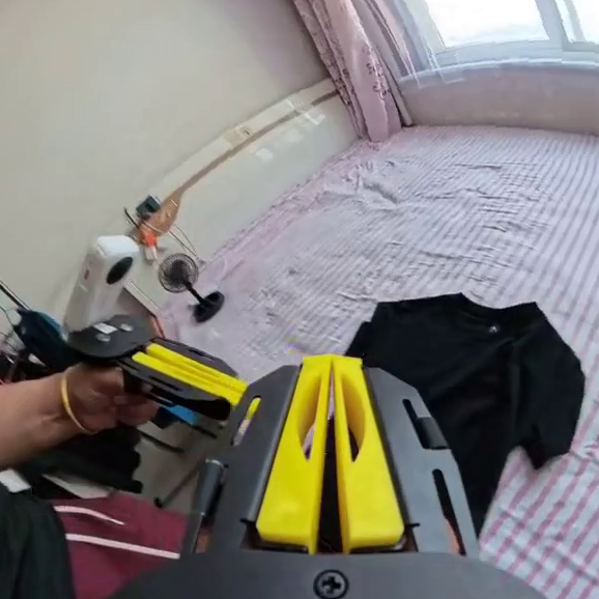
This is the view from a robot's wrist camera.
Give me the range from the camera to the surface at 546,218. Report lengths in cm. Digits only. 70.8
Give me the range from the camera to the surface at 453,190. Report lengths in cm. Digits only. 106.4
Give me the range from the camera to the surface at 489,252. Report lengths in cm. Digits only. 73.9
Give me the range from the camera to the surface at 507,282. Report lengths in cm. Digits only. 63.5
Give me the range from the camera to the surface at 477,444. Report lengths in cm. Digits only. 41.0
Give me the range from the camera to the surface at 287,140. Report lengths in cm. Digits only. 183.2
